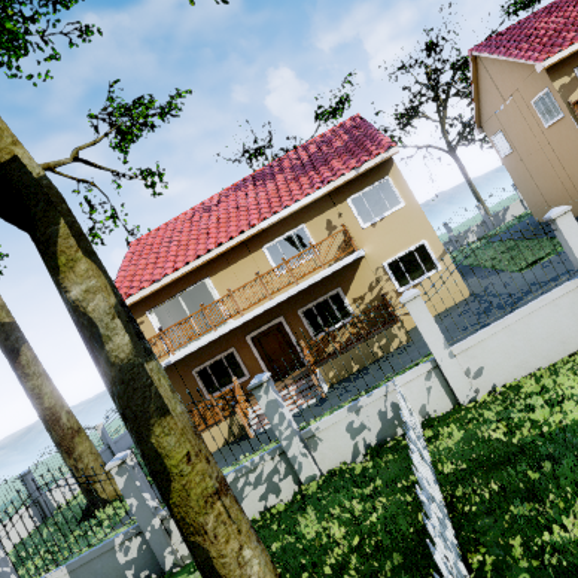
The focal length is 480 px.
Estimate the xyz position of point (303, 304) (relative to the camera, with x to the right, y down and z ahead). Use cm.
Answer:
(69, 55, 1982)

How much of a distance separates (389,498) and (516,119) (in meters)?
21.6

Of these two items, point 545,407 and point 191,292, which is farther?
point 191,292

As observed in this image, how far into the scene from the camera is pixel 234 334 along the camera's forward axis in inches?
803

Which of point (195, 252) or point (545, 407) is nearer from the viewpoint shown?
point (545, 407)

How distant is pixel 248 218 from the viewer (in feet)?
66.1

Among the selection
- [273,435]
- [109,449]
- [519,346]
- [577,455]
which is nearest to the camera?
[577,455]

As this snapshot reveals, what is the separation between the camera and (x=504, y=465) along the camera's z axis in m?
6.44

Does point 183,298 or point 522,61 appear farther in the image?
point 183,298

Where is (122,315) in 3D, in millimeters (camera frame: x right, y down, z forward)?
(-2110, 295, 6648)

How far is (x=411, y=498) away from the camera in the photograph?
23.0 ft

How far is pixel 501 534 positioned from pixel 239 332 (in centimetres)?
1574

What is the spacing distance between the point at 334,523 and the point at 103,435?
87.9ft

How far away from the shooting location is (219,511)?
20.7 feet

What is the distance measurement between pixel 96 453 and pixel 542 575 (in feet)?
61.7

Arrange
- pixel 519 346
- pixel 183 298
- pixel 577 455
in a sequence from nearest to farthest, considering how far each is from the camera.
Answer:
pixel 577 455, pixel 519 346, pixel 183 298

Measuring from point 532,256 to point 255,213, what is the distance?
11807 millimetres

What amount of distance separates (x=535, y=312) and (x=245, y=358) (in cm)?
1351

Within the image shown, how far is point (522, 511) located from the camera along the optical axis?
17.8 feet

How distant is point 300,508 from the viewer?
861 cm

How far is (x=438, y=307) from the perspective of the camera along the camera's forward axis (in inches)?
745

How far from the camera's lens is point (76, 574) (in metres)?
10.7

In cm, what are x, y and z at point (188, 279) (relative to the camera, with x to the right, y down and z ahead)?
(-401, -52, 2053)
